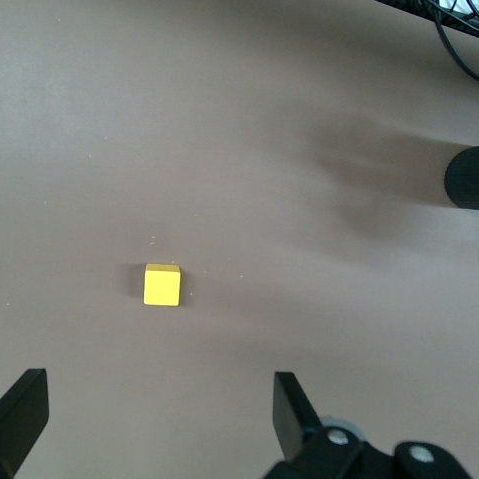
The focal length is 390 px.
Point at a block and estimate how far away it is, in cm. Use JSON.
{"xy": [163, 285], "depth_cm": 54.8}
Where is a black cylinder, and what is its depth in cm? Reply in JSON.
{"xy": [477, 177], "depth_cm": 52.4}
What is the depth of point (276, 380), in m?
0.139
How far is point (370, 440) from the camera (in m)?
0.656
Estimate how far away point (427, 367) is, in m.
0.640
